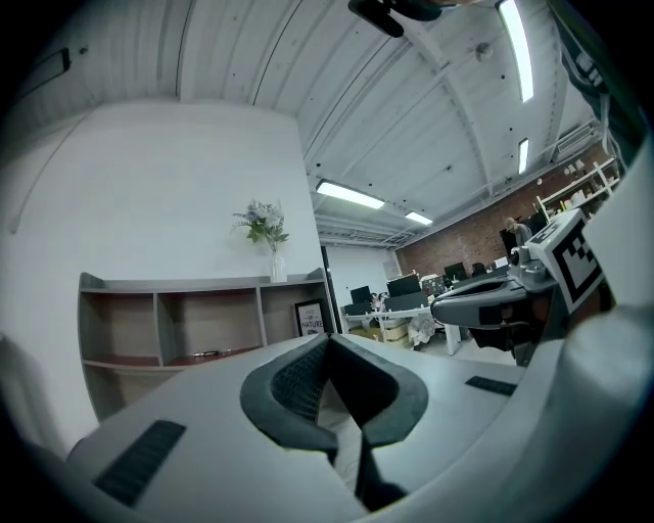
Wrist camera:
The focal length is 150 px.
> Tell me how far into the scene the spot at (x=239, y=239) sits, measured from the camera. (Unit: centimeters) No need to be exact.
81 centimeters.
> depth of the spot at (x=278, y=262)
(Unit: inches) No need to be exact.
31 inches.
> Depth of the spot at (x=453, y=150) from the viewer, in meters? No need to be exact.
2.31 meters.
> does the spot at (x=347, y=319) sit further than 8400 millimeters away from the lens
No.
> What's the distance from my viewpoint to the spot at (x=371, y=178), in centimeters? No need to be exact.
307 centimeters.
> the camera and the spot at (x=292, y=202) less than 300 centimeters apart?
Yes.
